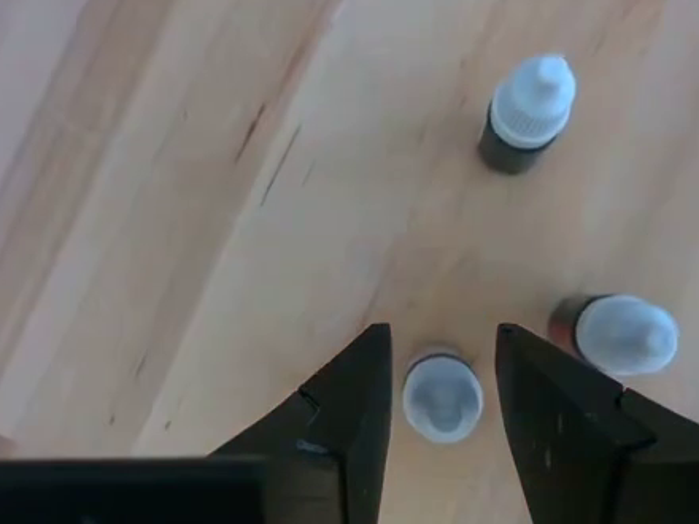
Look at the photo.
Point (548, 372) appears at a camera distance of 0.081 metres.
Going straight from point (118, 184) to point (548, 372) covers 0.133 metres.
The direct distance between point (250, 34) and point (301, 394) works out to 0.121 metres.
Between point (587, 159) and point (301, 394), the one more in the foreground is point (301, 394).
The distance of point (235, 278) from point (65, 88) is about 0.078 metres.
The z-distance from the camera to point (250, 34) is 0.157 metres.
